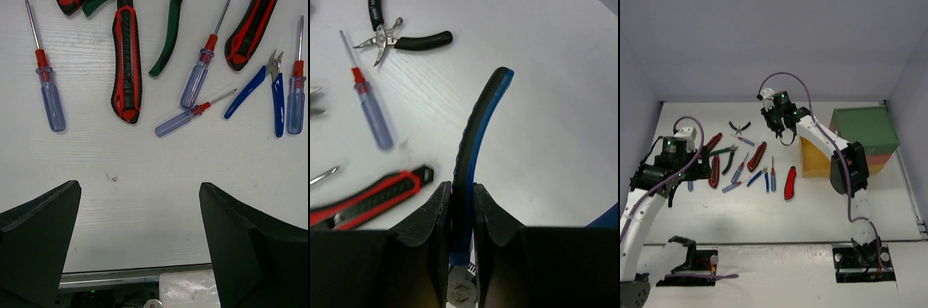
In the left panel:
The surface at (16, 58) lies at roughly 31.5cm from the camera.
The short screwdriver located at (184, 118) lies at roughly 34.2cm from the camera.
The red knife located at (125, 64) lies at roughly 31.9cm from the camera.
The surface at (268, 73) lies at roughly 36.1cm from the camera.
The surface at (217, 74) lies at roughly 35.2cm from the camera.
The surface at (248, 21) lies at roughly 33.3cm from the camera.
